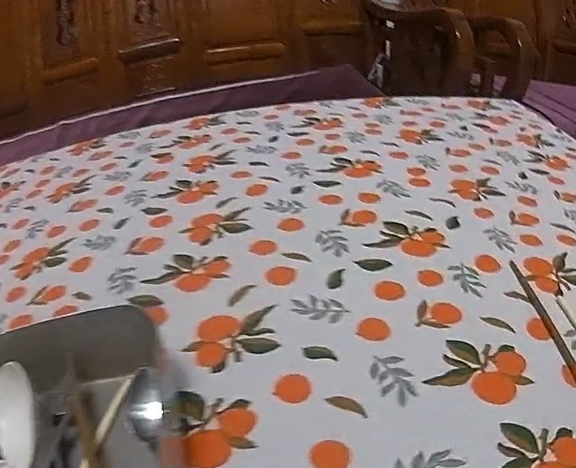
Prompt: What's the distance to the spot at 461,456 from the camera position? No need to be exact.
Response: 21 cm.

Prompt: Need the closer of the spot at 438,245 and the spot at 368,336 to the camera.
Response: The spot at 368,336.

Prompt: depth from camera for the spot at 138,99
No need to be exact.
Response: 121 cm.

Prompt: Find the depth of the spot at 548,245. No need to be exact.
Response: 36 cm.

